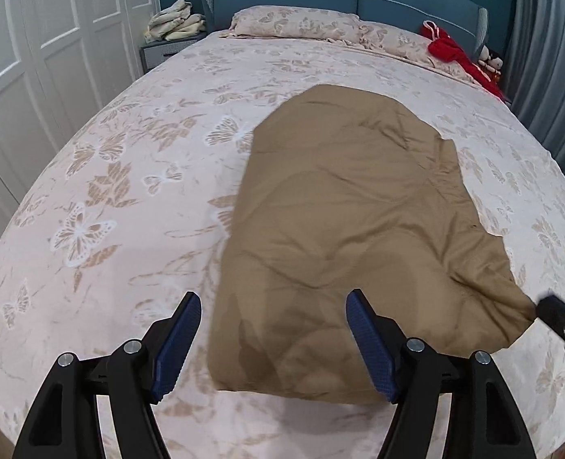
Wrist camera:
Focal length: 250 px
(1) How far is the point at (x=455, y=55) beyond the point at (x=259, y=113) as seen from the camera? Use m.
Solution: 0.414
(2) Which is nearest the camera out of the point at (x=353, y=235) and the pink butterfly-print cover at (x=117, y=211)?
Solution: point at (x=353, y=235)
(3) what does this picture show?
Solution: a brown piece of fabric spread out on a bed with a butterfly and leaf print cover, with black gripper parts in the foreground.
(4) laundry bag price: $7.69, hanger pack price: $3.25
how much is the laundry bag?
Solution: $7.69
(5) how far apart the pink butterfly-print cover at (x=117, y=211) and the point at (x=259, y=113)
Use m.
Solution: 0.315
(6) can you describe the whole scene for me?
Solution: a bed with a pale cover patterned with butterflies and leaves fills most of the view, and a brown cloth item lies on it. at the far end there's a blue headboard, a matching patterned pillow and something red, with pale folded cloth on a small stand to the left. black gripper parts with dark blue tips reach in from the bottom, and there are white panelled doors on the left.
